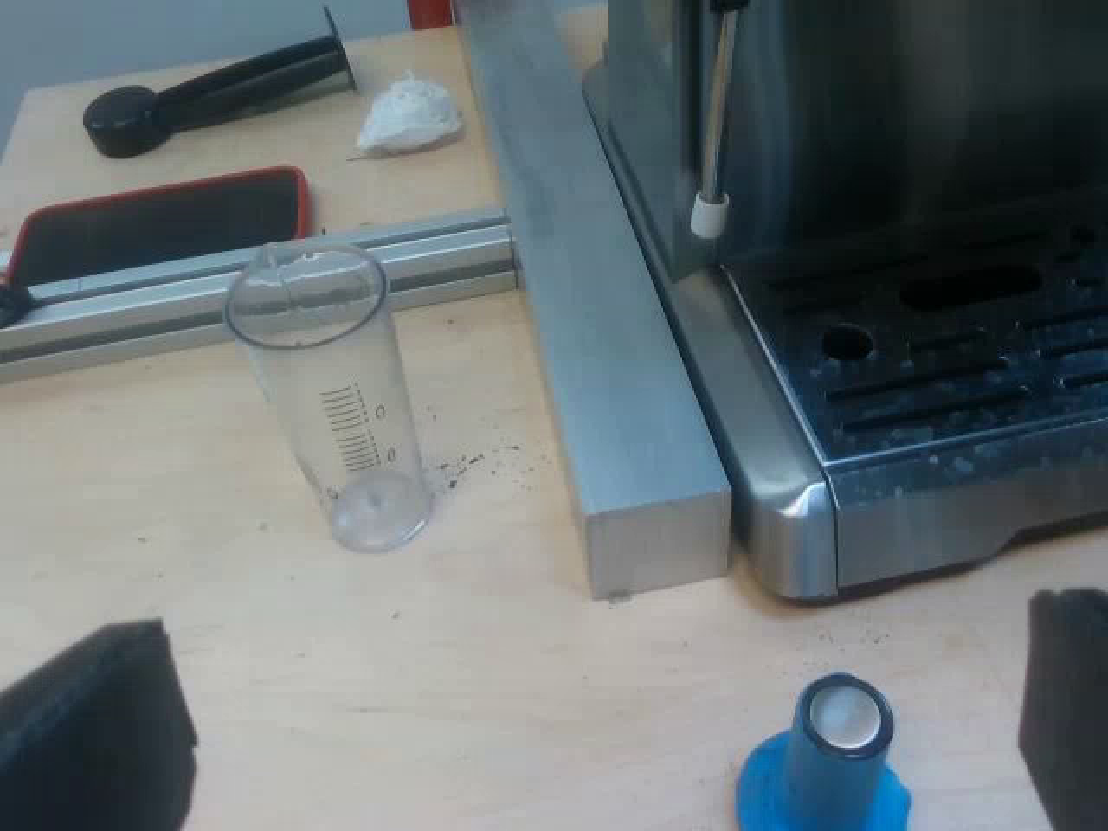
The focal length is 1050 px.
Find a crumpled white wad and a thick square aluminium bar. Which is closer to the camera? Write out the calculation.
Crumpled white wad: pixel (412, 113), depth: about 58.7 cm
Thick square aluminium bar: pixel (598, 312), depth: about 41.6 cm
Compare the depths: 41.6 < 58.7
Closer: thick square aluminium bar
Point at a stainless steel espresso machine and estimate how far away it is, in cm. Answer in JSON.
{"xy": [779, 502], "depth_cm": 34.5}
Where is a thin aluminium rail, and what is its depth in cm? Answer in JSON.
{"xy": [148, 302], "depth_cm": 48.2}
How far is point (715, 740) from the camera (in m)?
0.346
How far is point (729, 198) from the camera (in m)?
0.400
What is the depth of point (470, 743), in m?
0.353
